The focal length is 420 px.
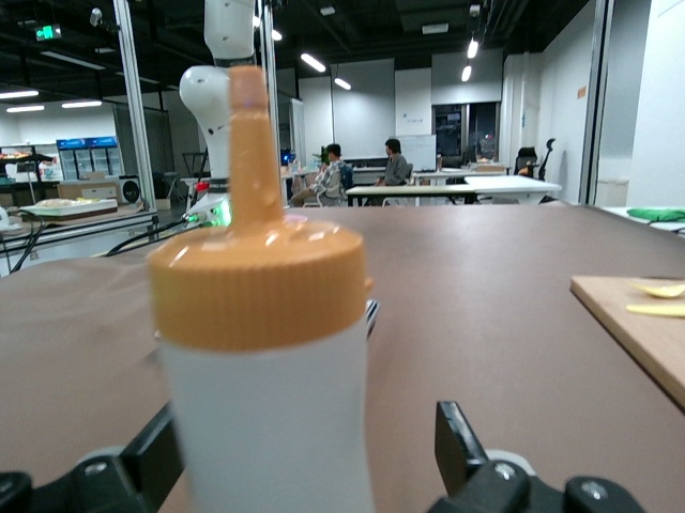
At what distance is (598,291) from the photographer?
49.6 centimetres

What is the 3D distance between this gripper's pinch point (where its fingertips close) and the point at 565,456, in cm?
17.8

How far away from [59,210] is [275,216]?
1.947 metres

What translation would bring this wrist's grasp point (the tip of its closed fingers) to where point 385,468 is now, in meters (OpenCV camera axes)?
(0.035, 0.065, 0.080)

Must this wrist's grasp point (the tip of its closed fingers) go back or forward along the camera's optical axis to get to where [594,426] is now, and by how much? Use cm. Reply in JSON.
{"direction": "forward", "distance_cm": 11.1}

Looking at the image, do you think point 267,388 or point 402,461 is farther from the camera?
point 402,461

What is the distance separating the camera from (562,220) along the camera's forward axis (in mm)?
1142

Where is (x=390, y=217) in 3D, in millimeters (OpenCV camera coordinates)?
(139, -126, 1280)

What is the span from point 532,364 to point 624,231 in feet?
2.563

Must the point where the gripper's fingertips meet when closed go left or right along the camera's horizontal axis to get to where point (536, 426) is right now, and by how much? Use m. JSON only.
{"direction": "right", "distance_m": 0.140}

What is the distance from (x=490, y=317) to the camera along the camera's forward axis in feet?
1.529

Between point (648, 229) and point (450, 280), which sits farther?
point (648, 229)

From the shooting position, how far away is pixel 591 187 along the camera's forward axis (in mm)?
1471

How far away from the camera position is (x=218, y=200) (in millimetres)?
1001

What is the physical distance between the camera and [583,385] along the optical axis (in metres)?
0.325

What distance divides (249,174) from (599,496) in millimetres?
105

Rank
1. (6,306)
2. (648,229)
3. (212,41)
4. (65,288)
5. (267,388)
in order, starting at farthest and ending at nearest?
(648,229) → (212,41) → (65,288) → (6,306) → (267,388)

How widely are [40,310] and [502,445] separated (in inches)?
22.37

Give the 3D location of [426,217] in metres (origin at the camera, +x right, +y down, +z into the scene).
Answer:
(0.248, -0.124, 1.263)

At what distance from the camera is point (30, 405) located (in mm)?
320

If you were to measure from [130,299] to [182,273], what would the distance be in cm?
56.1

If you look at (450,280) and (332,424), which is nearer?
(332,424)

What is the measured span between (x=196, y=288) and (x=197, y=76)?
3.065 feet

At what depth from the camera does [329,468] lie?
9.2cm

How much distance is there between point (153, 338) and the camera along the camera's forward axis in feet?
1.438

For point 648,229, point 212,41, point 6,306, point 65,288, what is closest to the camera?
point 6,306

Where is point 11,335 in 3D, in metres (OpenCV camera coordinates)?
(-0.371, 0.086, 0.456)
